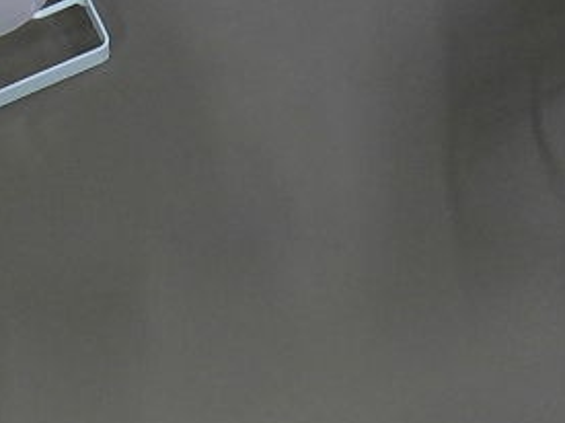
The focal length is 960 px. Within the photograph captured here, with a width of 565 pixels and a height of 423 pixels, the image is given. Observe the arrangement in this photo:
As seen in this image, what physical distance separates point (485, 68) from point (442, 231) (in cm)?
8.2

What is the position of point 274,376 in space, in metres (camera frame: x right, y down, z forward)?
(-0.004, 0.072, 0.412)

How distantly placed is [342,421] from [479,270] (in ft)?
0.310

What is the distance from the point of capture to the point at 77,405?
0.396 meters

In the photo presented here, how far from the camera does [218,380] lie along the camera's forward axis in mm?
408

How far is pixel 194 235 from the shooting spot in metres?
0.423

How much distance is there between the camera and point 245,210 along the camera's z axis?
1.408 feet

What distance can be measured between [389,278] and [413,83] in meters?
0.094

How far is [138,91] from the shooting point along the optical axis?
17.15 inches

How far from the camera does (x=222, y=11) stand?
0.451 meters

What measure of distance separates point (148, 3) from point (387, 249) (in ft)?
0.516

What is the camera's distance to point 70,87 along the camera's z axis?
43.1 cm

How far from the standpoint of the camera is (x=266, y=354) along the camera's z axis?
0.414 m

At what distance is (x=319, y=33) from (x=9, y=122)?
148 millimetres

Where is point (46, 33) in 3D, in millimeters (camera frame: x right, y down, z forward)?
(-107, -80, 435)

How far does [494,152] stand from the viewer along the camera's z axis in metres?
0.454

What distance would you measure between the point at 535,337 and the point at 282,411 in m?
0.120

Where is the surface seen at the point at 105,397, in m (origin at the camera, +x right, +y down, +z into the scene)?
(-0.075, 0.079, 0.399)
